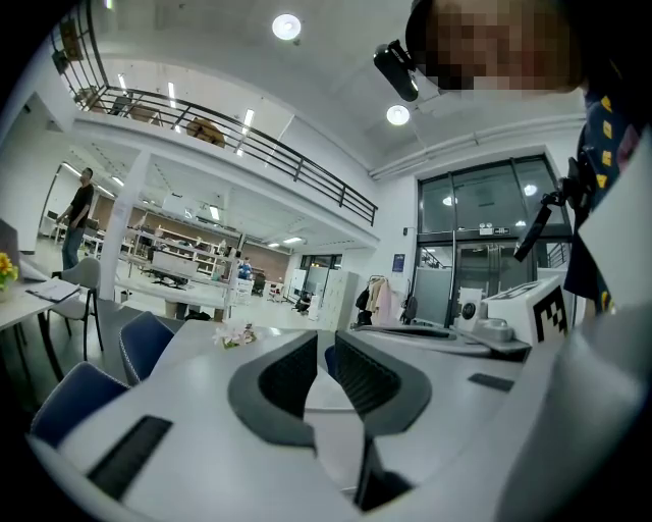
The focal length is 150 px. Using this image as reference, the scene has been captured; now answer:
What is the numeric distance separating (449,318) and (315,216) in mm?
3496

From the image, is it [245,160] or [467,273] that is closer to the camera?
[245,160]

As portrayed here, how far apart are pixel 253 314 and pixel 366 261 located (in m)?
3.56

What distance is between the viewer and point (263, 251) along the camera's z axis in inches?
241.35

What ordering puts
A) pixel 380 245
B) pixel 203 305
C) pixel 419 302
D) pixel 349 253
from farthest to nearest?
pixel 349 253, pixel 380 245, pixel 419 302, pixel 203 305

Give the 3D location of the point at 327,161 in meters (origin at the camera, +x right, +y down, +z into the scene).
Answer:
(0.066, -2.481, 3.553)

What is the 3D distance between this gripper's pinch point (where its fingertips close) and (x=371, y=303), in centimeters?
343.9

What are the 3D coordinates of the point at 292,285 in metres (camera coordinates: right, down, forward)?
(-1.239, 1.056, 5.824)

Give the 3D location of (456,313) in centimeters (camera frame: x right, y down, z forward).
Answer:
(268.6, 111.9, 247.7)

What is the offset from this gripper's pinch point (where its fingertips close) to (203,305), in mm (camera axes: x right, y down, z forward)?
(-1945, 691, 1917)

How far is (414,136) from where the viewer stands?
10.721 ft

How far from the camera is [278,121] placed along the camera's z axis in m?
3.37

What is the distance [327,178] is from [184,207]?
9.885 ft

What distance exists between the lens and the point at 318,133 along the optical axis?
340.8 centimetres

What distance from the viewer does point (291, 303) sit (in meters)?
5.79

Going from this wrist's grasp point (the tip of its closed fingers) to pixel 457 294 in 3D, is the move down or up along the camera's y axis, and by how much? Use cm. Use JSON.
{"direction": "down", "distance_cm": 68.2}

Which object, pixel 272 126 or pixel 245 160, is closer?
pixel 245 160

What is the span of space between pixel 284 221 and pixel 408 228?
3226 mm

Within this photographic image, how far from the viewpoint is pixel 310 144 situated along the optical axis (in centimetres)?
326.7

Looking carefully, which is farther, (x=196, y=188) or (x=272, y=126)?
(x=272, y=126)

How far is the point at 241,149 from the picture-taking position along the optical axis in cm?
232.7

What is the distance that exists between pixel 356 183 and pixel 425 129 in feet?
7.99

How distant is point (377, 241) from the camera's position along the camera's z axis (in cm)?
423.2

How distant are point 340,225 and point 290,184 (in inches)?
56.45

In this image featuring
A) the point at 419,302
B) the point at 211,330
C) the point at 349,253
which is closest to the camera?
the point at 211,330

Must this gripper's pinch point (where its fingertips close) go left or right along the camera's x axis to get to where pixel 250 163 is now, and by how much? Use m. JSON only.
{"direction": "left", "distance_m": 1.222}

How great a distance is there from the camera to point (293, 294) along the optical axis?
573.3cm
